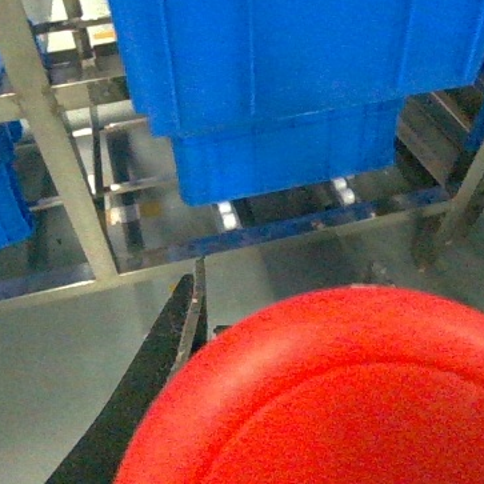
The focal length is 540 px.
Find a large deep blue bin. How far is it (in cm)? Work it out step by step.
Position in the image: (324, 144)
Endpoints: (178, 173), (395, 134)
Size in pixels = √((395 - 178)² + (173 - 134)²) = 220 px
Physical size ≈ 40.1 cm
Depth = focal length · physical size / size in pixels = 540 · 40.1 / 220 = 98.4 cm
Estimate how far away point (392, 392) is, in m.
0.067
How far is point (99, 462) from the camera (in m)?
0.061
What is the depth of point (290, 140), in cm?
93.3
